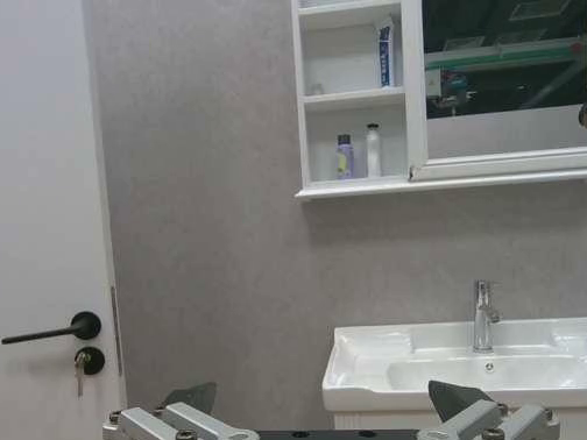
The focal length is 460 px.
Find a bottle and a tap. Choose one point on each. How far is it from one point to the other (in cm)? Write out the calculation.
Bottle: pixel (346, 157), depth ≈ 121.1 cm
Tap: pixel (486, 314), depth ≈ 119.0 cm
Offset across the image ≈ 55.0 cm
Depth offset = 121.1 - 119.0 = 2.1 cm
Total distance = √(offset across the image² + depth offset²) = √(55.0² + 2.1²) = 55.0 cm
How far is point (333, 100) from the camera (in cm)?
119.6
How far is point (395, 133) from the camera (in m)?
1.266
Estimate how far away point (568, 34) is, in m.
1.105
